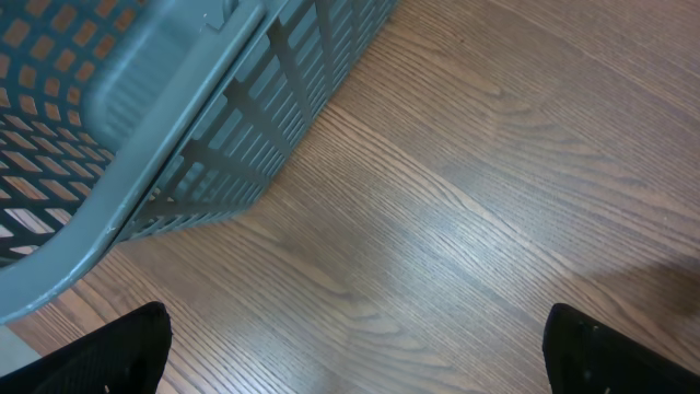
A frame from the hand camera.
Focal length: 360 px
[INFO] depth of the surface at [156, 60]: 40.8 cm
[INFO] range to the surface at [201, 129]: 17.6 cm
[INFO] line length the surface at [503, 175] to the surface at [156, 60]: 41.7 cm
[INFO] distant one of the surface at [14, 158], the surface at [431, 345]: the surface at [431, 345]
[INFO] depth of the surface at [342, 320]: 38.8 cm
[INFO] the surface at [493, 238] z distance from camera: 38.7 cm
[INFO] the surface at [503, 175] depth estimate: 39.3 cm
